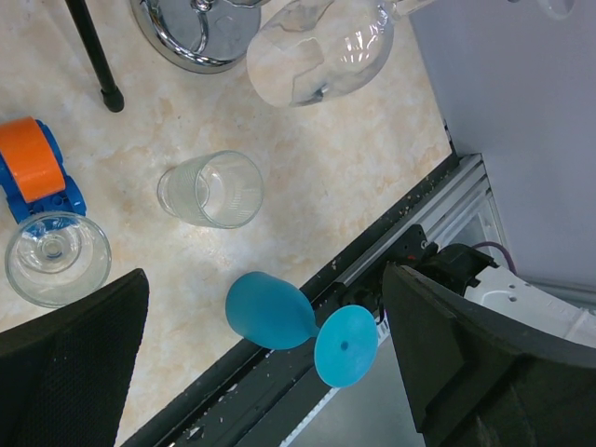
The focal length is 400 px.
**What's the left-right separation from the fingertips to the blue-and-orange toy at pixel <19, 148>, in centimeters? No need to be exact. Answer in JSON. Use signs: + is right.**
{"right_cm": -19}

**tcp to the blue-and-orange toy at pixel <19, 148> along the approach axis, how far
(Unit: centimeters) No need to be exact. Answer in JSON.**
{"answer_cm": 15}

